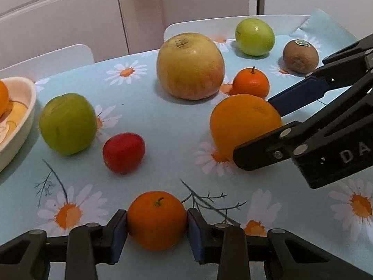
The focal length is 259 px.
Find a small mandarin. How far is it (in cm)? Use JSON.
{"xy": [156, 219], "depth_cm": 13.6}
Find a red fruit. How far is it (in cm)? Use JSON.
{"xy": [123, 152], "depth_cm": 19.3}
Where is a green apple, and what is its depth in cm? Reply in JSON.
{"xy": [67, 123], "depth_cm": 20.0}
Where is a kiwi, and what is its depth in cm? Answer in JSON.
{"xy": [299, 54], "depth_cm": 26.2}
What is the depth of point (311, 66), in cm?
26.5
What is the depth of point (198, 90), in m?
0.241
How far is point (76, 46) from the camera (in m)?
0.322
